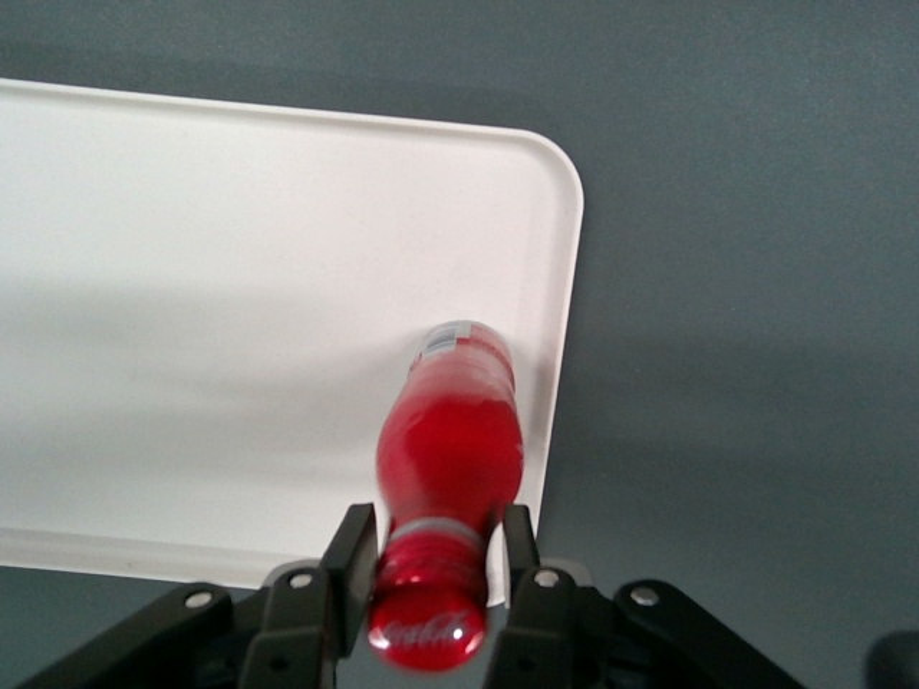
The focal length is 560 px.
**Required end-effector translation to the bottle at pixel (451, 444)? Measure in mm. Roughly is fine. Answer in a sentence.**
In the end effector's own frame, reaching the bottle at pixel (451, 444) takes a move of 5 mm to the right, 23 mm up and 12 mm forward.

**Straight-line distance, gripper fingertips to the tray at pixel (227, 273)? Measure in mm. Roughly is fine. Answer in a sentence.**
The Euclidean distance from the gripper fingertips to the tray at pixel (227, 273) is 199 mm.

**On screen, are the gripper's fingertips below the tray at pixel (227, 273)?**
Yes.

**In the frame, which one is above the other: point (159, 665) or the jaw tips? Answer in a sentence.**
In the frame, the jaw tips are above point (159, 665).

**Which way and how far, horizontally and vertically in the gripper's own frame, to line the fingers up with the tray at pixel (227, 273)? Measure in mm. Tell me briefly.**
Shift 116 mm to the left and 73 mm up.

